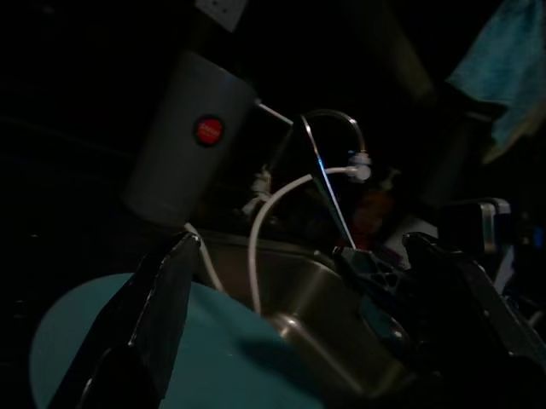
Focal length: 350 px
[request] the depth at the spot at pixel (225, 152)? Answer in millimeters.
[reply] It's roughly 522 millimeters from the lens.
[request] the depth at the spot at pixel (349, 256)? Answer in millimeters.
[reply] It's roughly 203 millimeters from the lens.
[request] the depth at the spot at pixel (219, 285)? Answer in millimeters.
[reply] It's roughly 455 millimeters from the lens.
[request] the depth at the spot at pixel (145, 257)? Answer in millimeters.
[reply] It's roughly 83 millimeters from the lens.
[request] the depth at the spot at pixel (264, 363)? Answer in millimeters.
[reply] It's roughly 311 millimeters from the lens.
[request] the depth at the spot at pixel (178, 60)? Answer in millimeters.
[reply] It's roughly 494 millimeters from the lens.
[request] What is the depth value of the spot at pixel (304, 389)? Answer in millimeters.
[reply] That's 302 millimeters.
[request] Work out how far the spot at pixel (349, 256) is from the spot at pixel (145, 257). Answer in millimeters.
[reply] 143 millimeters or so.
